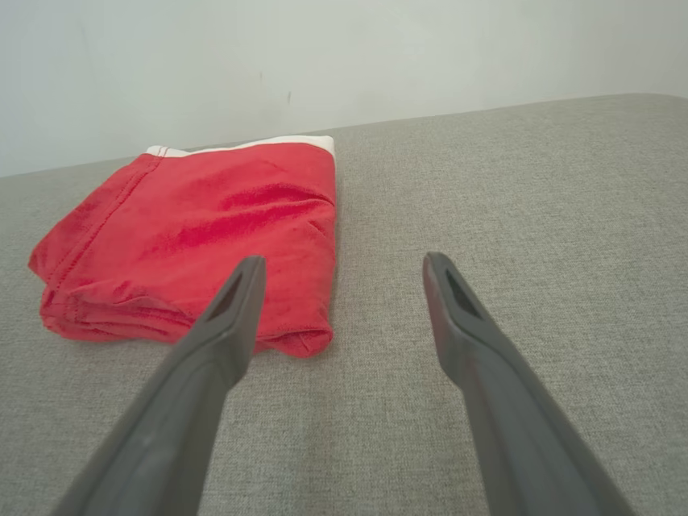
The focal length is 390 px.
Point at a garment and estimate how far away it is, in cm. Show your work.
Pixel: (134, 260)
Edges: (43, 238), (334, 247)
Size in pixels = sqrt((334 - 43)^2 + (247 - 238)^2) = 291 px
Actual size: about 16.7 cm
Distance from the camera = focal length * actual size / size in pixels = 390 * 16.7 / 291 = 22.4 cm
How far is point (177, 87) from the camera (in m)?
0.58
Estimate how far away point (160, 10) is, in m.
0.52
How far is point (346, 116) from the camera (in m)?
0.60
